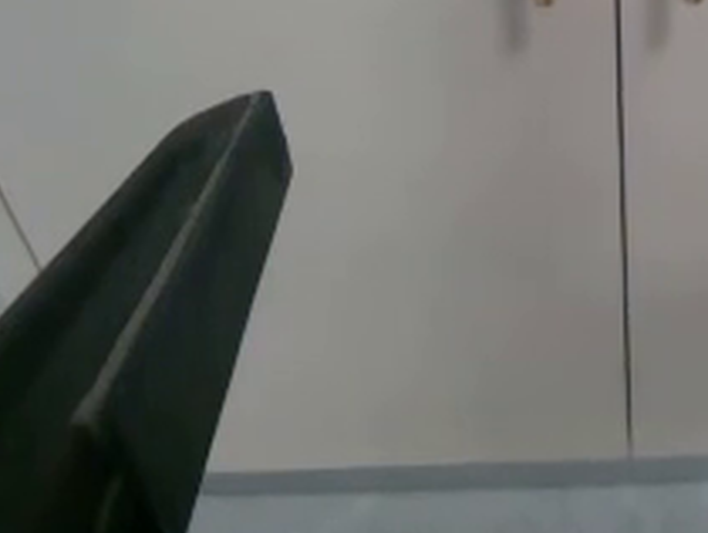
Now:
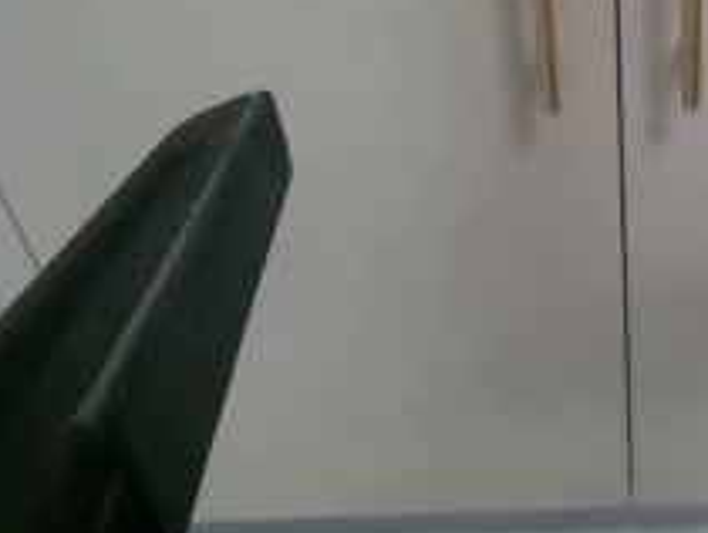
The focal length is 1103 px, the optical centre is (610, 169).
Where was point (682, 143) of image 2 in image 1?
[683, 43]
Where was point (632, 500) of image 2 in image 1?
[632, 453]
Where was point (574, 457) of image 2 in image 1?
[570, 403]
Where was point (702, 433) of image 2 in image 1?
[705, 377]
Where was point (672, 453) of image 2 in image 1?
[673, 400]
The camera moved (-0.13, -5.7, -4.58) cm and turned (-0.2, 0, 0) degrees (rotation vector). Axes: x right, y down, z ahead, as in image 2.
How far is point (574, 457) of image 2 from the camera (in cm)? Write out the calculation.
In image 1: (570, 403)
Lens distortion: small
Without the rotation = (570, 403) rotated by (0.2, 0, 0) degrees = (570, 399)
Disparity in y = 399 - 457 = -58 px
Pixels from centre = 399 - 169 = 230 px
Depth = (focal length · move down - pixels from centre · move ahead) / disparity = (1103 · (-5.7) - 230 · (-4.58)) / (-58) = (-6287.1 - (-1053.4)) / (-58) = -5233.7 / (-58) = 90.2 cm
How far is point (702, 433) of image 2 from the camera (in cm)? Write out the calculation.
In image 1: (705, 377)
Lens distortion: small
Without the rotation = (705, 377) rotated by (0.2, 0, 0) degrees = (705, 373)
Disparity in y = 373 - 433 = -60 px
Pixels from centre = 373 - 169 = 204 px
Depth = (focal length · move down - pixels from centre · move ahead) / disparity = (1103 · (-5.7) - 204 · (-4.58)) / (-60) = (-6287.1 - (-934.32)) / (-60) = -5352.78 / (-60) = 89.2 cm
